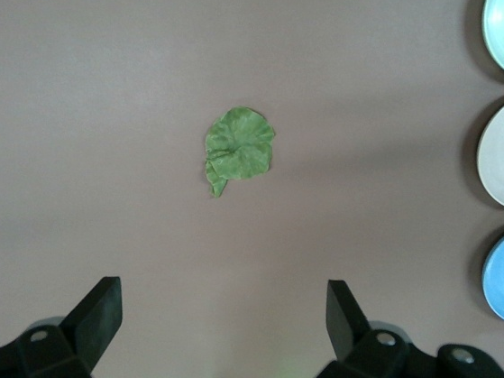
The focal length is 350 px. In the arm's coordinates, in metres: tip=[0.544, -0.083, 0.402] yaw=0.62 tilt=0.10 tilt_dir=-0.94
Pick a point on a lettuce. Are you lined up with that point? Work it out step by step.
Lettuce: at (240, 149)
Going straight down, the gripper lands at: (240, 160)
Gap right in the image ≈ 0.001 m
Gap up in the image ≈ 0.017 m
Image right, in the arm's axes = (cos(yaw), sin(yaw)) = (cos(0.62), sin(0.62)) = (0.814, 0.581)
Image up, in the arm's axes = (-sin(yaw), cos(yaw)) = (-0.581, 0.814)
Move = gap right * image right + gap up * image up = 0.001 * (0.814, 0.581) + 0.017 * (-0.581, 0.814) = (-0.009, 0.014) m
Goal = tip + move = (0.544, -0.083) + (-0.009, 0.014) = (0.535, -0.069) m
Length of the move = sqrt((-0.009)^2 + 0.014^2) = 0.017 m
Lined up (within 0.02 m)? 0.017 < 0.02, so yes
